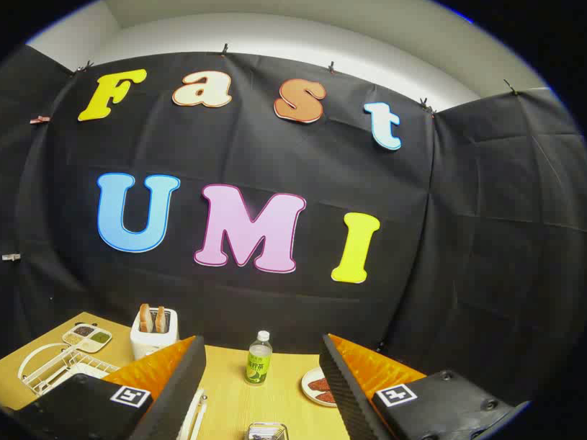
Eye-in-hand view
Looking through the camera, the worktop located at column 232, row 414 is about 0.342 m away.
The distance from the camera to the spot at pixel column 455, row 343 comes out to 0.639 m.
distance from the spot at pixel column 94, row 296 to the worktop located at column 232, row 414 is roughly 0.710 m
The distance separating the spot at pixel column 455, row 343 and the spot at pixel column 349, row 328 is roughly 0.478 m.
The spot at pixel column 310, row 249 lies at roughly 0.803 m from the camera.
